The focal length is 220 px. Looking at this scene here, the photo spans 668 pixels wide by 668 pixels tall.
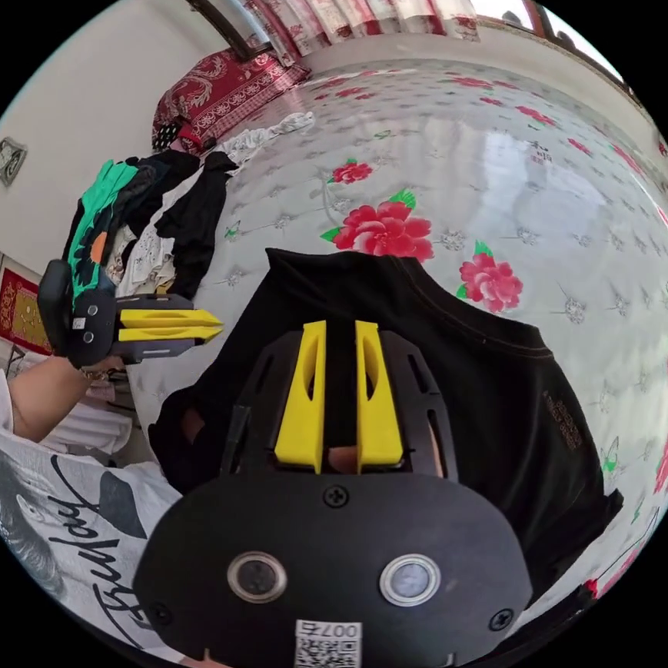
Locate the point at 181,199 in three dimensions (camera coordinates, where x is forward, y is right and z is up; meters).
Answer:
(0.463, -0.442, 0.392)

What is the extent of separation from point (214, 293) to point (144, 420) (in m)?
0.343

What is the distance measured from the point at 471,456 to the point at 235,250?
0.493 m

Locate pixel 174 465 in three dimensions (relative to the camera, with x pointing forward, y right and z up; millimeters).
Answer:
(258, -261, -217)

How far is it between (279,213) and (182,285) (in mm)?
252

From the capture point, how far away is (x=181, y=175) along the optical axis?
0.578 metres

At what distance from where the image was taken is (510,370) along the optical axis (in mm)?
174

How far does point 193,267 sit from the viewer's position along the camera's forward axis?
393mm

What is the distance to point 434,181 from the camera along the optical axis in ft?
0.953

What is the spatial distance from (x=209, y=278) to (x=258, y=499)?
453mm

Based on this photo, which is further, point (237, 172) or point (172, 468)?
point (237, 172)

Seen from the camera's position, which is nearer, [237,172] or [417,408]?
[417,408]

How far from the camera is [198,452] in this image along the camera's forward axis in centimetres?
26.2

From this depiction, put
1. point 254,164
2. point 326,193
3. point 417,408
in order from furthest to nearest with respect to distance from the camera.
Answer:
point 254,164, point 326,193, point 417,408

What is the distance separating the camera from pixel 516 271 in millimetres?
209

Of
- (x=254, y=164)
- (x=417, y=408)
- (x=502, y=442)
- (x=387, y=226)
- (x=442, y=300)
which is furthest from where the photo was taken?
(x=254, y=164)

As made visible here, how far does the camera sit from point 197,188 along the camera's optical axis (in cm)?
47.7

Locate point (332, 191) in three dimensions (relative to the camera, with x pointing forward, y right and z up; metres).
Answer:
(0.358, -0.002, 0.270)

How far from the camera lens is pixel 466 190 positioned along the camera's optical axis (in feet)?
0.873

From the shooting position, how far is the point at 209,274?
39.9 centimetres

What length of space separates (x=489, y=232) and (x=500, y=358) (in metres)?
0.179

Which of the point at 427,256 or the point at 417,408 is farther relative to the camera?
the point at 427,256

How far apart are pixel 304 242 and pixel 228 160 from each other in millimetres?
611
